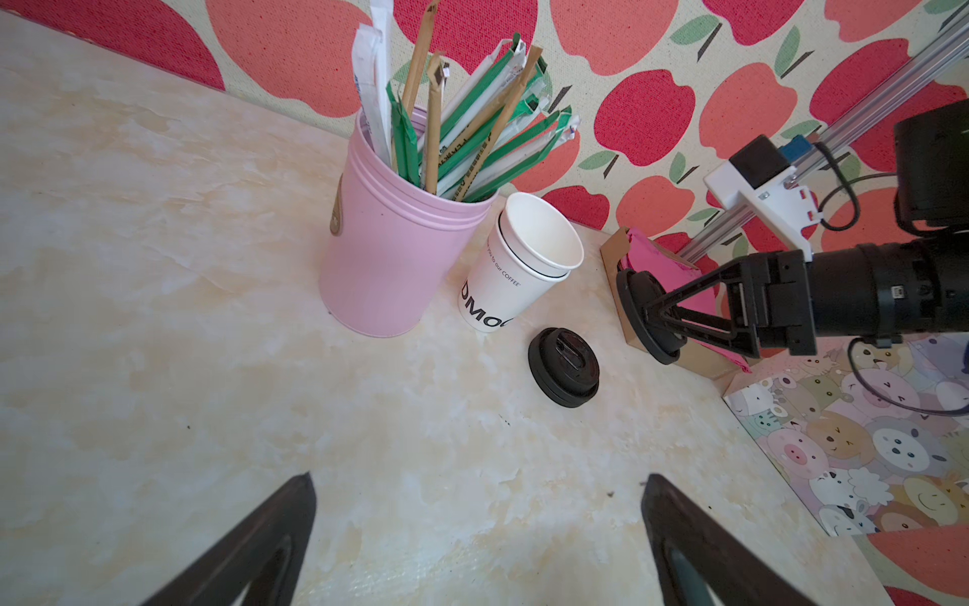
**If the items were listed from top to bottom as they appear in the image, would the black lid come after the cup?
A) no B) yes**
B) yes

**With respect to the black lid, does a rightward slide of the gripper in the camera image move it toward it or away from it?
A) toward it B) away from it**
A) toward it

